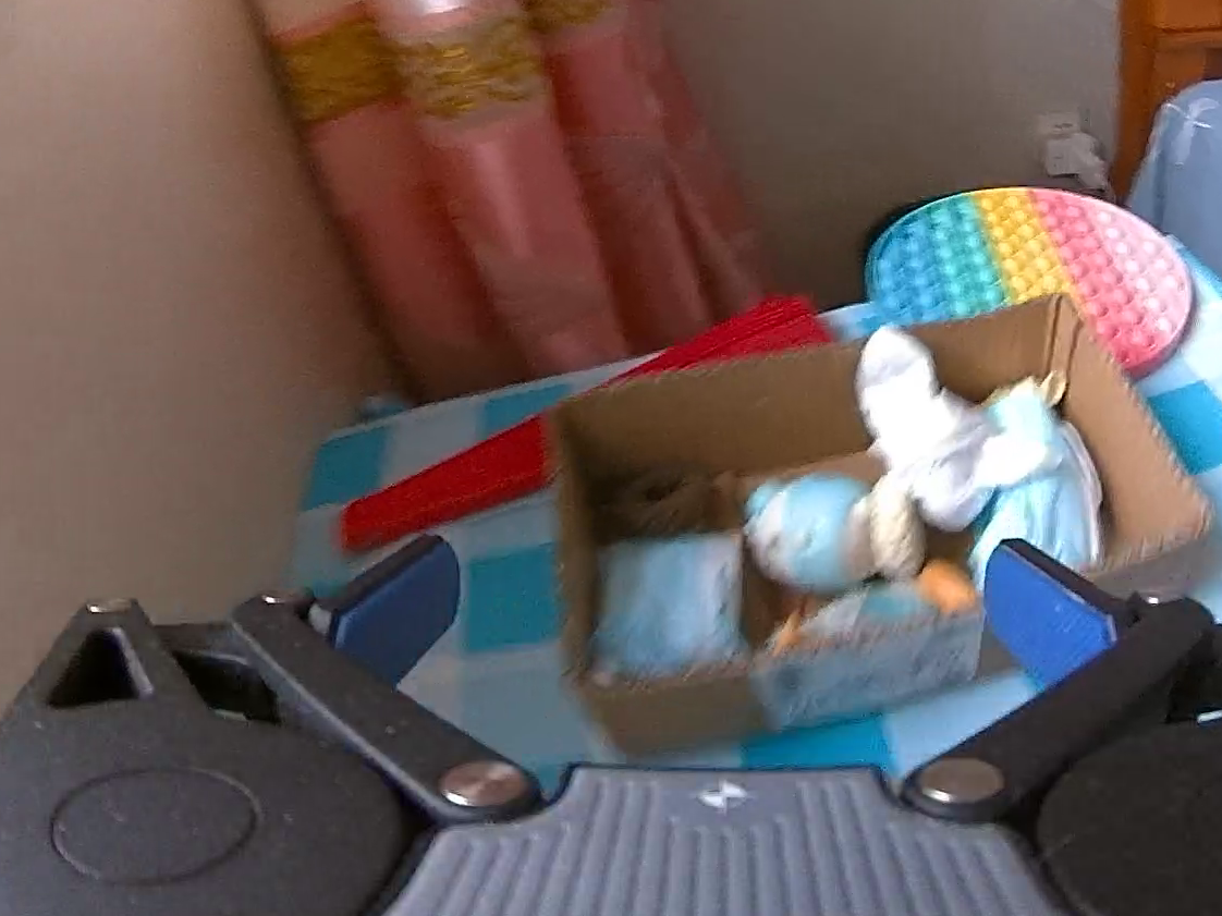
<question>Keeping the blue plush toy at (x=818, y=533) where it is, which way must the red bar be moved to reach it, right or left?</question>
<answer>right</answer>
<question>Taking the red bar as the reference point, is the cardboard box at (x=782, y=414) to the right or to the left in the picture?</question>
<answer>right</answer>
<question>Is the blue plush toy thinner than 0.07 m across? (Y/N)</question>
<answer>Y</answer>
